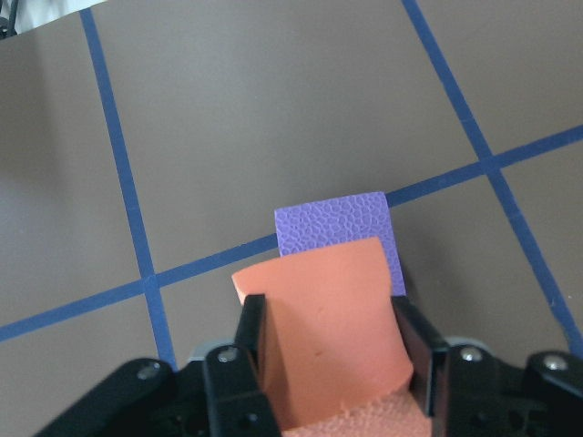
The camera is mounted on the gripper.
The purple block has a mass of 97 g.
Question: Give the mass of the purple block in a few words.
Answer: 97 g

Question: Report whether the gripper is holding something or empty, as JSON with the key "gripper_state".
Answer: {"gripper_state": "holding something"}

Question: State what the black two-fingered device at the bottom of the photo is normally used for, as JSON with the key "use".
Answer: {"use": "gripping and holding objects"}

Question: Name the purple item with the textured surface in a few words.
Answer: a block

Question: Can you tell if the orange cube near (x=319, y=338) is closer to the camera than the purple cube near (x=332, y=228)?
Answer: Yes.

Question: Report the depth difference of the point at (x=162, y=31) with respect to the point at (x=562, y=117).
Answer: About 5.2 centimetres.

